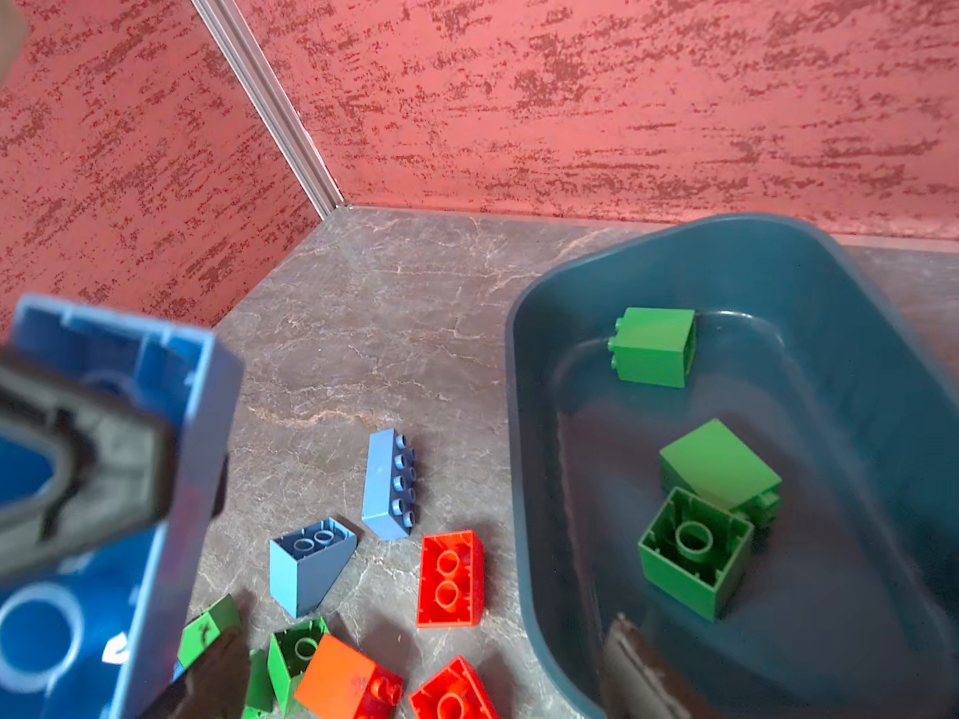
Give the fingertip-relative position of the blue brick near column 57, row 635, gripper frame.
left by 5.7 cm / up by 2.2 cm / back by 1.1 cm
